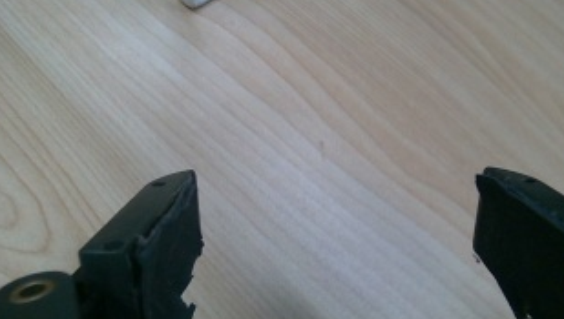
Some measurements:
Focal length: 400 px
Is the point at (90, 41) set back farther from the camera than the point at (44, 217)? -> Yes
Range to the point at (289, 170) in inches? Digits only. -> 6.5
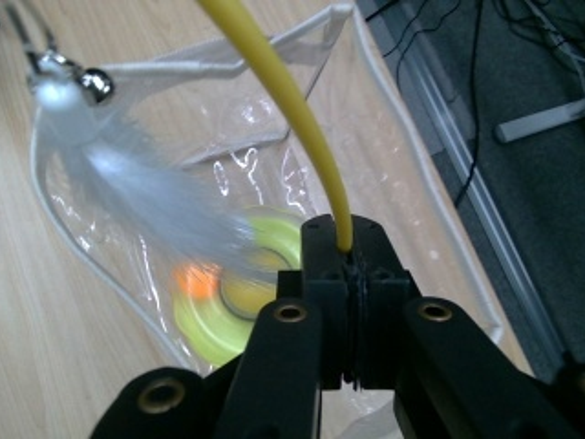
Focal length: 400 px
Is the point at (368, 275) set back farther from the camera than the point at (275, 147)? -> No
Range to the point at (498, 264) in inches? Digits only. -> 51.5
